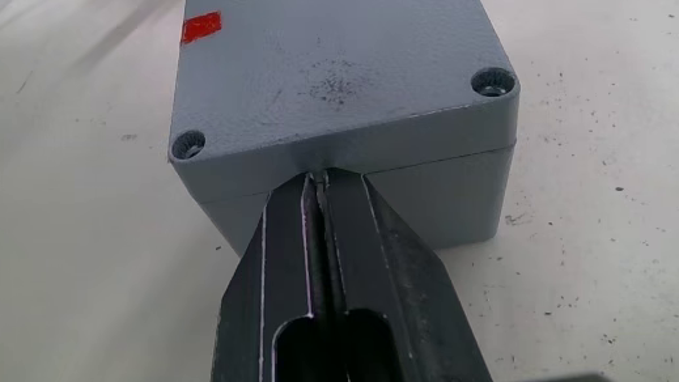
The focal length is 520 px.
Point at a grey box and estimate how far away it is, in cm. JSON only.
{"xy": [340, 43], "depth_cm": 10.8}
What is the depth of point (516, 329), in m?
0.125
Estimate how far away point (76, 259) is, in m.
0.156
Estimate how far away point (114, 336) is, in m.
0.140
